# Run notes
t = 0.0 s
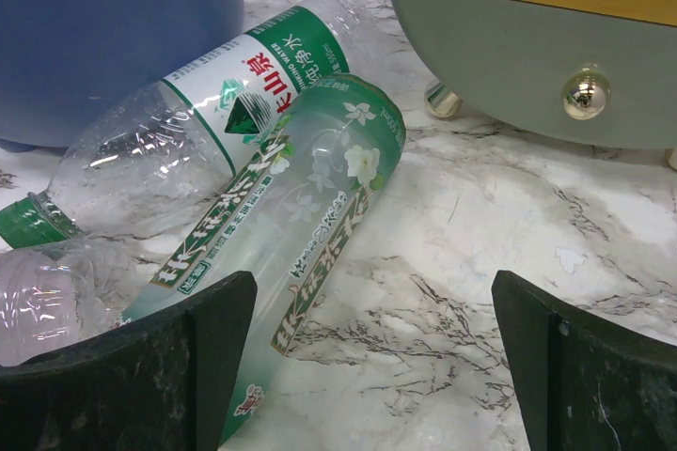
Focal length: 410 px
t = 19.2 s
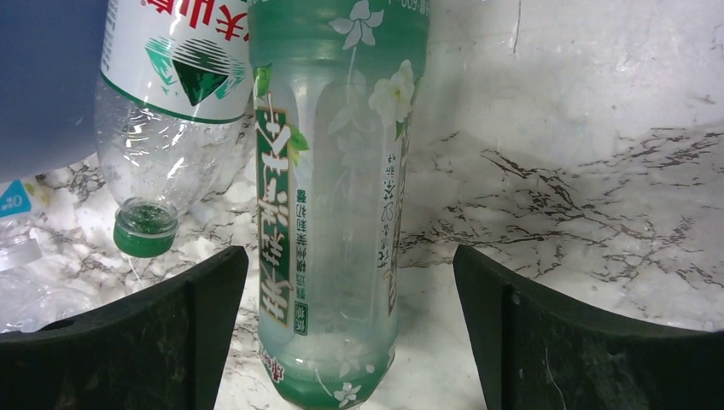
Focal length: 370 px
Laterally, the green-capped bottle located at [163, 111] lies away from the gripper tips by 3 inches to the left.
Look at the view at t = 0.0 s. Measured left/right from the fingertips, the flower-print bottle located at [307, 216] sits 1 inch to the left.
